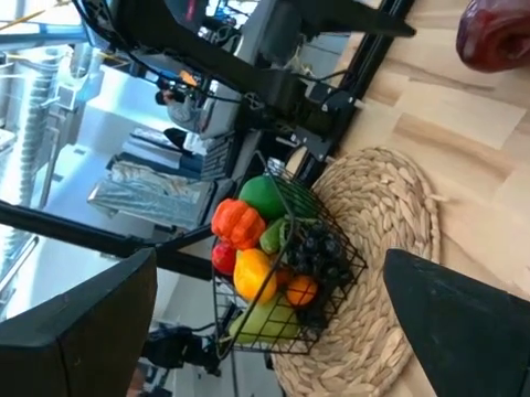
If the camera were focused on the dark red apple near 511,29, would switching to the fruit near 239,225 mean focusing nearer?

no

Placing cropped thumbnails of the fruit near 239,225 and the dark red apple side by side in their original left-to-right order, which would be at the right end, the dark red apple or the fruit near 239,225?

the dark red apple

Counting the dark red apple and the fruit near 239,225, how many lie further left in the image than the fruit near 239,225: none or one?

none

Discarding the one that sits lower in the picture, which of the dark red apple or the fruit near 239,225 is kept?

the dark red apple

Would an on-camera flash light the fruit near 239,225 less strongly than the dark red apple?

yes

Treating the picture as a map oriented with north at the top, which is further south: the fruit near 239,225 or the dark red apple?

the fruit

